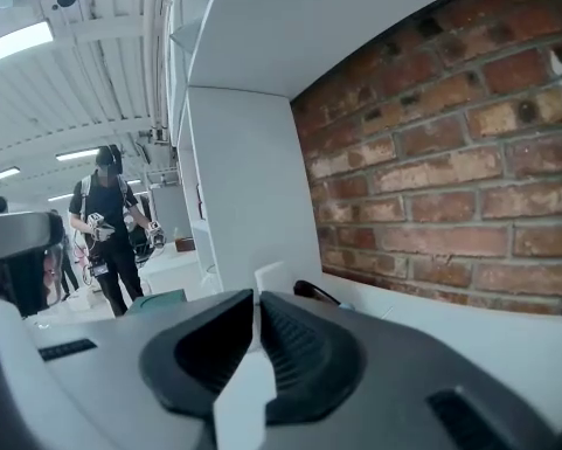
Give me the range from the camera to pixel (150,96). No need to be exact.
1.40 meters.
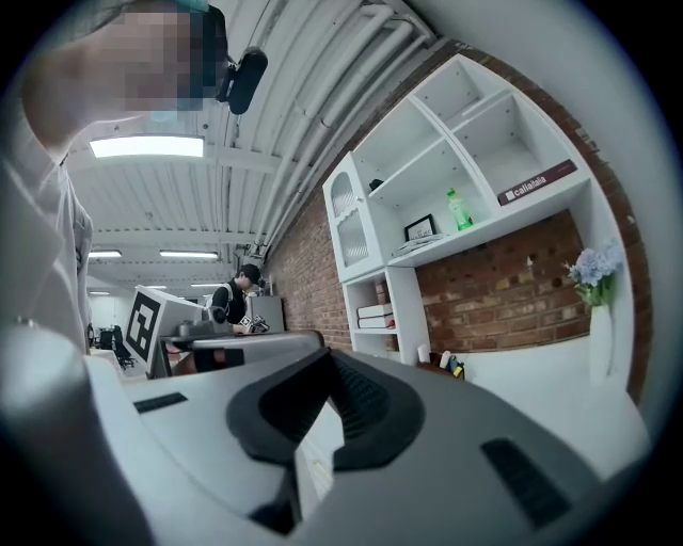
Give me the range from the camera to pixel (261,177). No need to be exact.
1.89 meters.
